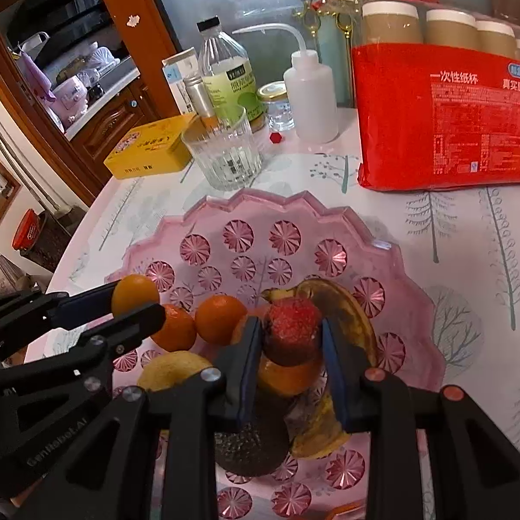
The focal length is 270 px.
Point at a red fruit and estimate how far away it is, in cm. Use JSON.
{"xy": [291, 339], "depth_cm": 10.9}
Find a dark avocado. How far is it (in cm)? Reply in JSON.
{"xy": [252, 452], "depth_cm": 12.4}
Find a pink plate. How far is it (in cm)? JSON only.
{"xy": [243, 245], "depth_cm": 23.3}
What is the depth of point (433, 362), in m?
0.13
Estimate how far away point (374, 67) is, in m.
0.18
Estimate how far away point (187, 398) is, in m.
0.07
